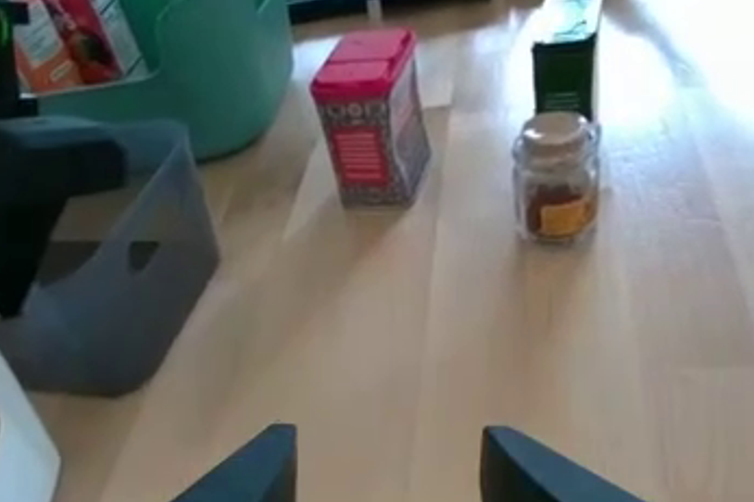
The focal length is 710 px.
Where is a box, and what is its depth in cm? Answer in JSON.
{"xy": [366, 94], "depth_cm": 37.0}
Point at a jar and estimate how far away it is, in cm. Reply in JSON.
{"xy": [559, 140], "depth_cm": 32.8}
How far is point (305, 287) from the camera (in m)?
0.390
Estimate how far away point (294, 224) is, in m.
0.434
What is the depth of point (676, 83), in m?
0.442
